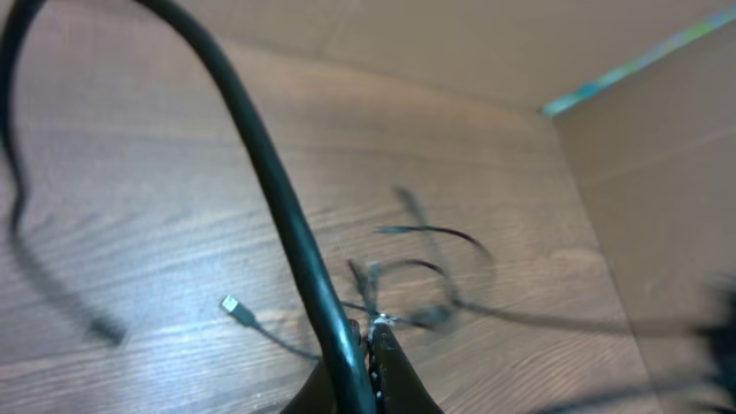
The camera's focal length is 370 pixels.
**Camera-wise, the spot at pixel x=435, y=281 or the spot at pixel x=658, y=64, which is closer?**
the spot at pixel x=435, y=281

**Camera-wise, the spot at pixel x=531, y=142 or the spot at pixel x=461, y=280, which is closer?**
the spot at pixel x=461, y=280

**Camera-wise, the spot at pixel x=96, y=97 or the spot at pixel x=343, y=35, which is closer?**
the spot at pixel x=96, y=97

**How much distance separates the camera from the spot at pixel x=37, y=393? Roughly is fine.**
30 centimeters

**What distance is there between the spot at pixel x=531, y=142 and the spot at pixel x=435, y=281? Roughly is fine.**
54 centimeters

